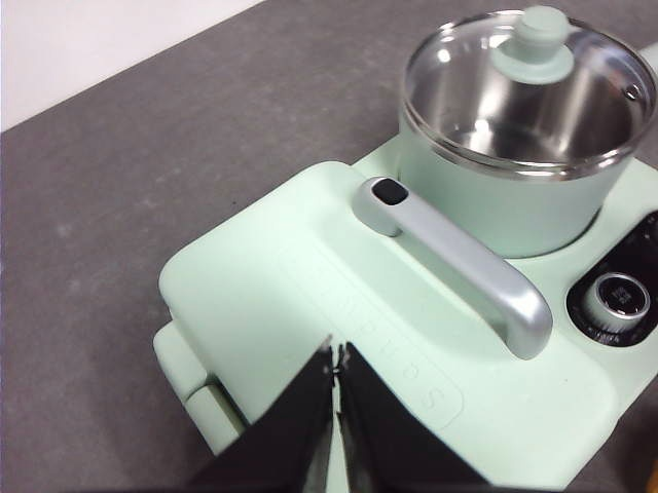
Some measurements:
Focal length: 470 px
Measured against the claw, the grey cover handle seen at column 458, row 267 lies right.
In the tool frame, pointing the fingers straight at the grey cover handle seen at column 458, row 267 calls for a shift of 7 cm to the right and 3 cm down.
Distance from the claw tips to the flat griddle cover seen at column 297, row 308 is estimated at 17 cm.
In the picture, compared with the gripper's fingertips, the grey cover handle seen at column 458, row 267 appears higher.
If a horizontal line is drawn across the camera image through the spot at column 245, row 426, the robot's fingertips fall above it.
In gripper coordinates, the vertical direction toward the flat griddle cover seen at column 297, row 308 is down.
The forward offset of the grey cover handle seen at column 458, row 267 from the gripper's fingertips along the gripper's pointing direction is 13 cm.
